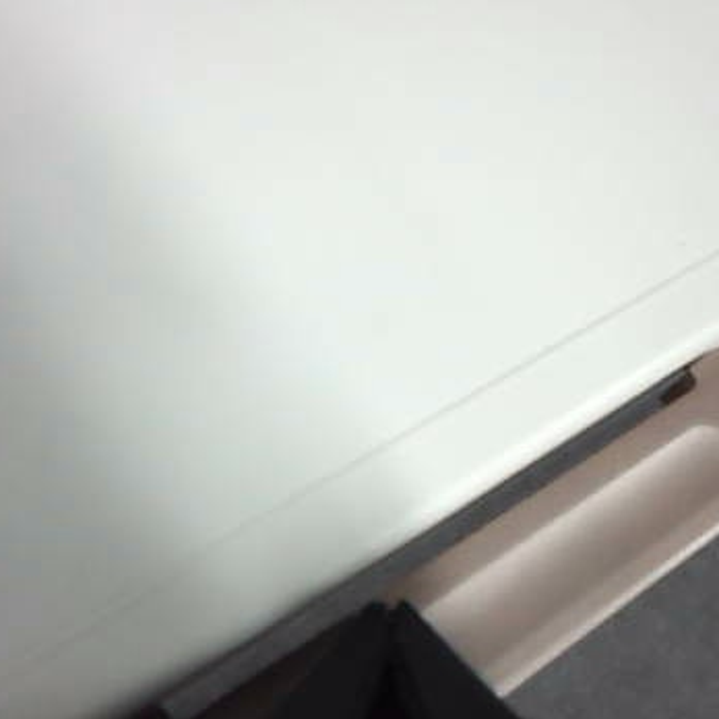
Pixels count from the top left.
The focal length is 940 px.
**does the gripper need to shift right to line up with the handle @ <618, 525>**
Yes.

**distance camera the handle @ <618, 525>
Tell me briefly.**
15.4 cm, roughly.

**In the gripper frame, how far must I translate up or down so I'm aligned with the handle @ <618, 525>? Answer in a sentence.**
You need 0.5 cm up.

